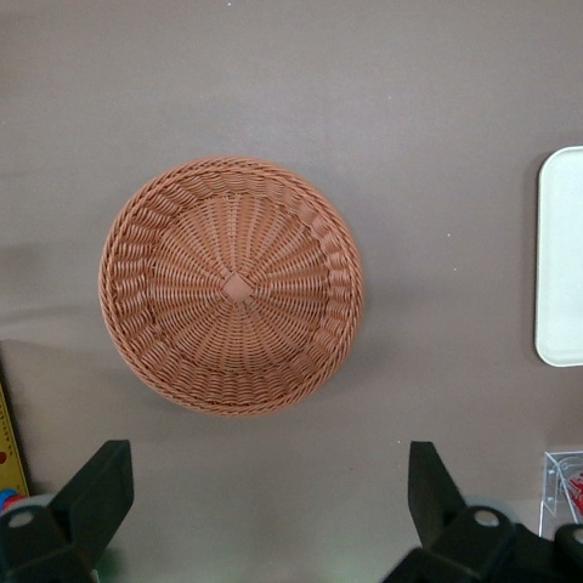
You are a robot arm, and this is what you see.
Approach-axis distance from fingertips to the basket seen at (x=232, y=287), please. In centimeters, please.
40.3 centimeters
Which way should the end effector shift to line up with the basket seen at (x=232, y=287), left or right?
left
